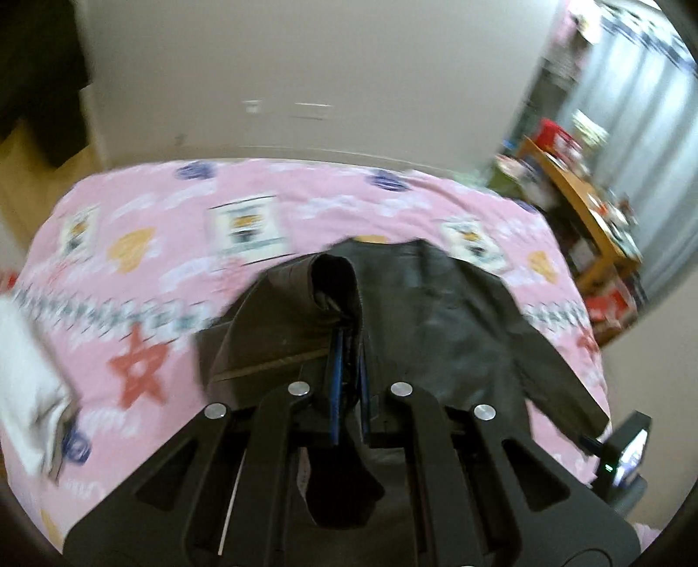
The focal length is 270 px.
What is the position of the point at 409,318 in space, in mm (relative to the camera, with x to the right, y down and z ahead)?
(111, 78, 498)

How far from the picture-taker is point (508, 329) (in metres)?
0.520

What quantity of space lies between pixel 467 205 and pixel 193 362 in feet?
2.674

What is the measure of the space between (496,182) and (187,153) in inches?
79.44

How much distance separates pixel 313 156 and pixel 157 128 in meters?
1.070

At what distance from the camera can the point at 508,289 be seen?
0.609 metres

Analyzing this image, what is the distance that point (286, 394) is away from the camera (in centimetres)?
7.5

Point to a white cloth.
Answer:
(26, 384)

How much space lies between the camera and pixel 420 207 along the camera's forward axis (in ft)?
2.316

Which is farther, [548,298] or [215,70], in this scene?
[215,70]

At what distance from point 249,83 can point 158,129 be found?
2.246 feet

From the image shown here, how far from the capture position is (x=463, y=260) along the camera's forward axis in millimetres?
596

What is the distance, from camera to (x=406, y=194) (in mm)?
725

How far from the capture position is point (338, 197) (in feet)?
2.204

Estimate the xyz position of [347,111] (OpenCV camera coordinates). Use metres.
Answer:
(-0.014, -0.927, 1.311)

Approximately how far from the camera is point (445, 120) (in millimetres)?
1342

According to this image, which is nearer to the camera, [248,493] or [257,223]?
[248,493]

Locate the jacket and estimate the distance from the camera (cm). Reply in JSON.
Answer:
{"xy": [458, 314], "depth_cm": 52.1}
